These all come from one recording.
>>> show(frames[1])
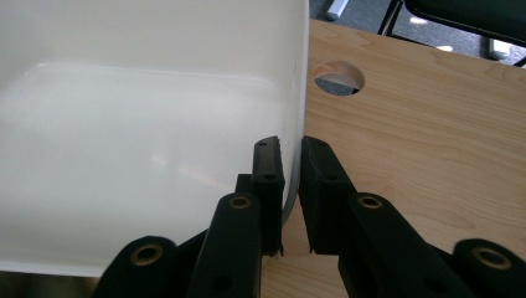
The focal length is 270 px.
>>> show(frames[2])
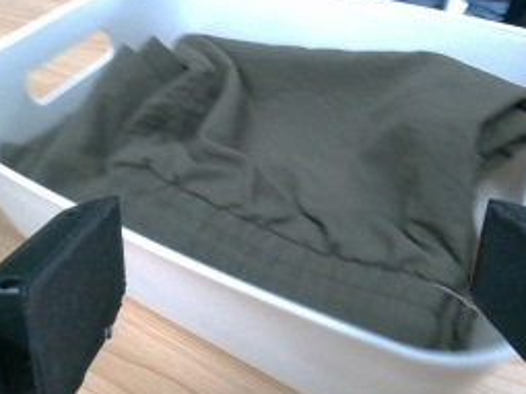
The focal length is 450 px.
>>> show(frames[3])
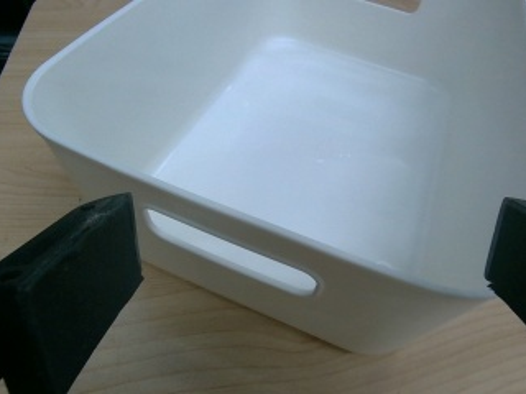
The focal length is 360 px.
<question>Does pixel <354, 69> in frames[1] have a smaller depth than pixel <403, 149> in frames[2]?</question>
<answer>nope</answer>
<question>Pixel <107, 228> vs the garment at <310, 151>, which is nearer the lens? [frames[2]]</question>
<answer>pixel <107, 228></answer>
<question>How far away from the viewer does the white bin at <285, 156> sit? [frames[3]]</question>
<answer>254 mm</answer>
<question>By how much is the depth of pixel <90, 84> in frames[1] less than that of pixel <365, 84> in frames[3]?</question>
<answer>58 mm</answer>
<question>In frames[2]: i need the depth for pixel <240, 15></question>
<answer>307 mm</answer>
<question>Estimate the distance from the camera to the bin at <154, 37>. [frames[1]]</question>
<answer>238 mm</answer>
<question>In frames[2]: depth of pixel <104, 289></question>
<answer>84 mm</answer>
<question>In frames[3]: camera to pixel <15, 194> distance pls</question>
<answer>224 mm</answer>
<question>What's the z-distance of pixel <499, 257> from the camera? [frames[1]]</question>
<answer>57 mm</answer>
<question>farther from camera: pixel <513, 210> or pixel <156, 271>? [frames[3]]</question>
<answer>pixel <156, 271></answer>
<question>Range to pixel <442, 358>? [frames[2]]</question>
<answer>120 mm</answer>
